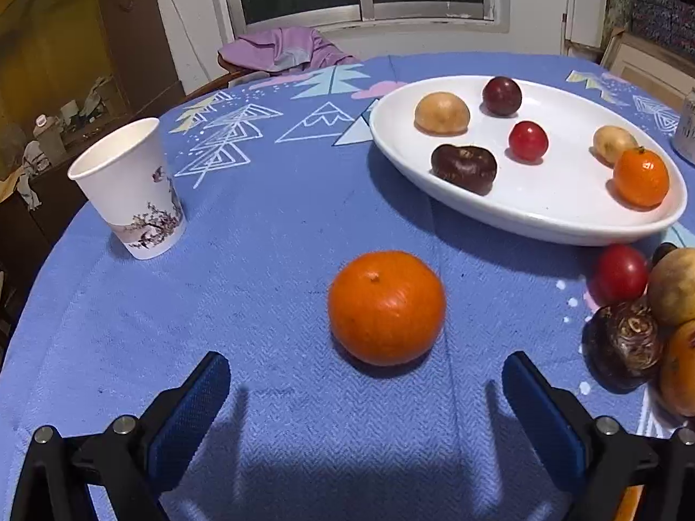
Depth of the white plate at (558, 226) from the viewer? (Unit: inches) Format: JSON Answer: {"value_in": 5.2}
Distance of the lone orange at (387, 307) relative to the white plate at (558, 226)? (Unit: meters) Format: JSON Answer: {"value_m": 0.089}
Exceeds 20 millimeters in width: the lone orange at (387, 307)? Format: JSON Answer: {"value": true}
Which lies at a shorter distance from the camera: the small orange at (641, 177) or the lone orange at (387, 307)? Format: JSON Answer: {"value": "lone orange"}
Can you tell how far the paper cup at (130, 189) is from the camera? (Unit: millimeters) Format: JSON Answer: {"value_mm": 164}
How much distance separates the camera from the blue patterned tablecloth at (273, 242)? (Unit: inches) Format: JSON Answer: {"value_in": 7.8}
